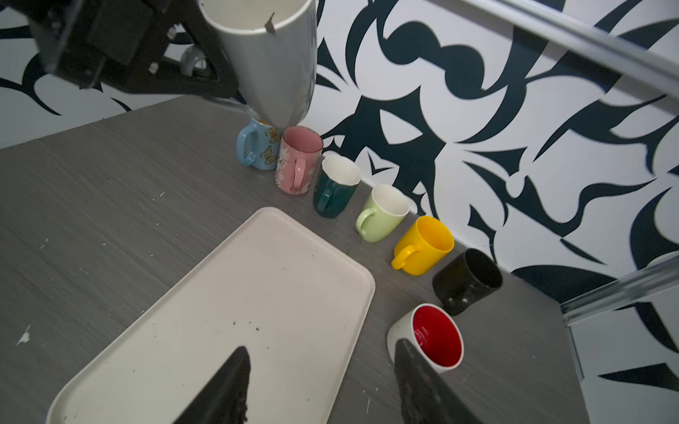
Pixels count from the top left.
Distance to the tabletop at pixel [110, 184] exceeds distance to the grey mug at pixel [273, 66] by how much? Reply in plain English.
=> Depth difference is 259 mm.
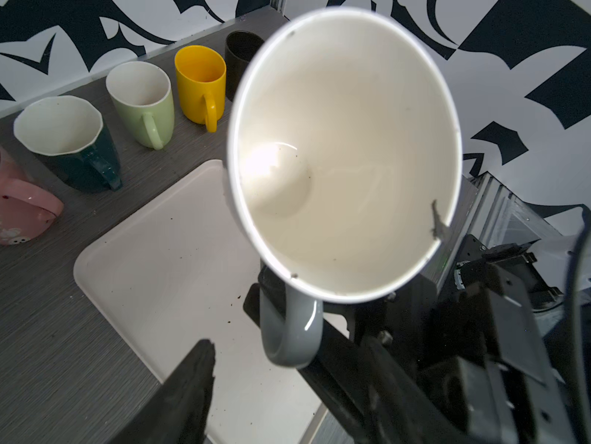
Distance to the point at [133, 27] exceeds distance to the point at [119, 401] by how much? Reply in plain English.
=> Depth difference is 165 mm.
